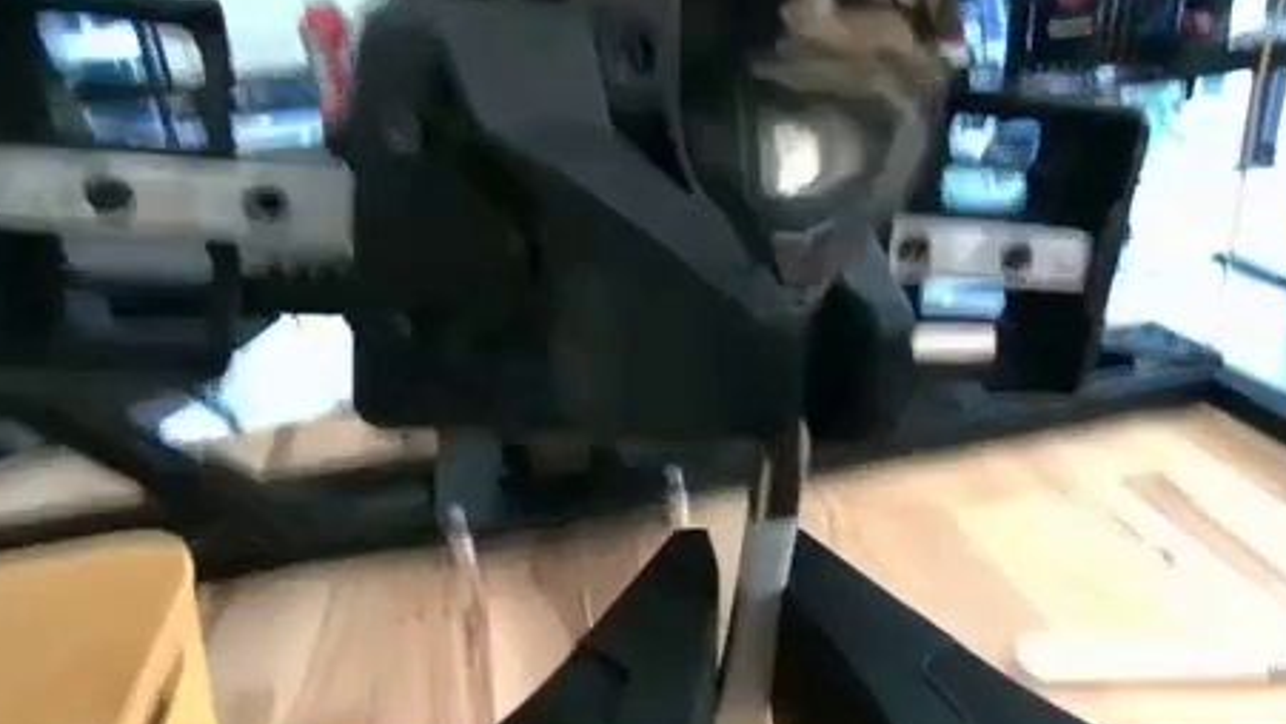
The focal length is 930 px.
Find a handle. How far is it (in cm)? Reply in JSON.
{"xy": [1067, 657], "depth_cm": 35.2}
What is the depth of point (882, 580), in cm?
40.9
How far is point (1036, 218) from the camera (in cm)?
16.9
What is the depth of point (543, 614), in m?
0.41
